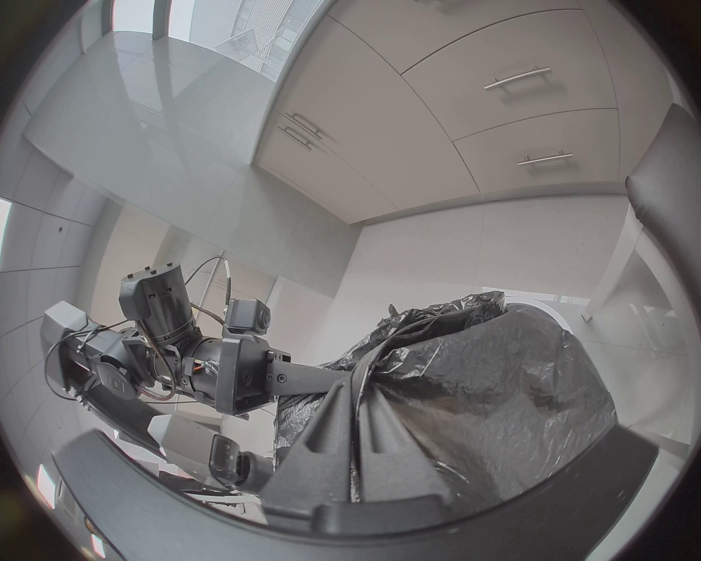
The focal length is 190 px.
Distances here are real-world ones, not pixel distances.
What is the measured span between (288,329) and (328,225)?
940 mm

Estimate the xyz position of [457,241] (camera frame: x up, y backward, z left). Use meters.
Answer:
(0.150, -0.664, -0.418)

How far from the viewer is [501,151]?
0.350 m

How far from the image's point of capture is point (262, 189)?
85.2 centimetres

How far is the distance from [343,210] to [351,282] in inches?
16.21

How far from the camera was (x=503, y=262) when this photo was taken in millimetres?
499

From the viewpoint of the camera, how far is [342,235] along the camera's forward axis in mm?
1160

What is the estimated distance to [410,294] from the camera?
29.55 inches

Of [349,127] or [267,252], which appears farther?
[267,252]

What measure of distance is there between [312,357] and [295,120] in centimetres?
116.9

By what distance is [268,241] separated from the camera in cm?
90.4

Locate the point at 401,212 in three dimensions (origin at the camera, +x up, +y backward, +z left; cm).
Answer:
(35.6, -93.7, -26.8)

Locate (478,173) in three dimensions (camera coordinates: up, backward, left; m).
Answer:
(0.326, -0.458, -0.390)

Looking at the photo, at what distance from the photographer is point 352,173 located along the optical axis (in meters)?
0.701

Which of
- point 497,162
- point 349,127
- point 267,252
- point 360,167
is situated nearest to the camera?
point 497,162

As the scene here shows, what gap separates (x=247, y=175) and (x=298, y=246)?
1.503 feet

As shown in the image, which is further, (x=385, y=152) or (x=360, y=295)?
(x=360, y=295)

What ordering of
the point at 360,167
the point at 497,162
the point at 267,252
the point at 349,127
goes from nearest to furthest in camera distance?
the point at 497,162
the point at 349,127
the point at 360,167
the point at 267,252

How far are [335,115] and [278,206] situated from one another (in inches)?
22.60

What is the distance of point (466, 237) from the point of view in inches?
25.04

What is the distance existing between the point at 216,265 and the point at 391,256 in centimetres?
200.2

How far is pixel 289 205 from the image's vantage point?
94.8cm

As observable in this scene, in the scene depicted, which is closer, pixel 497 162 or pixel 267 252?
pixel 497 162
